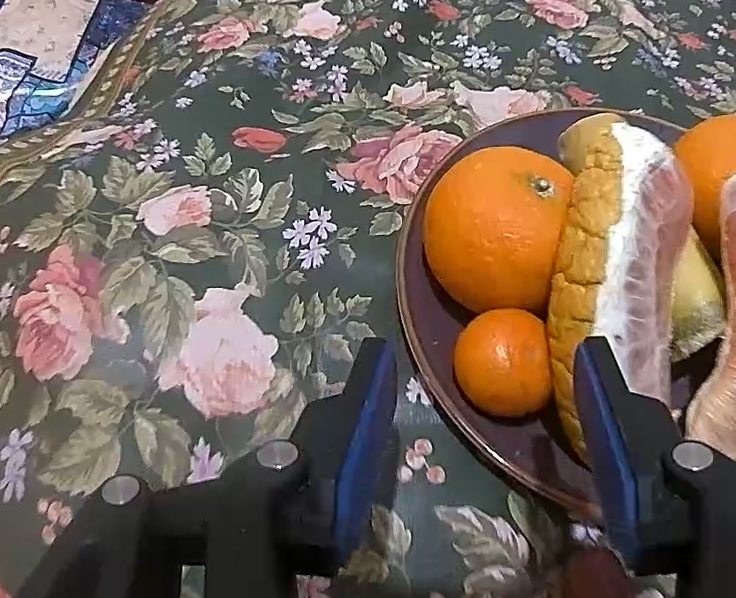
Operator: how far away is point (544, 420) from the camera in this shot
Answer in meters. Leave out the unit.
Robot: 0.170
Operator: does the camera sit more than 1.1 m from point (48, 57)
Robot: no
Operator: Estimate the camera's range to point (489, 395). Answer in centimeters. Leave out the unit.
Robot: 15.7
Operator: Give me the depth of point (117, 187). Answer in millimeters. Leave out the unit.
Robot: 223
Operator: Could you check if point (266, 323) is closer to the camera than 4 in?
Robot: no
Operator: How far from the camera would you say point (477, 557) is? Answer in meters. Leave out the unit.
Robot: 0.150
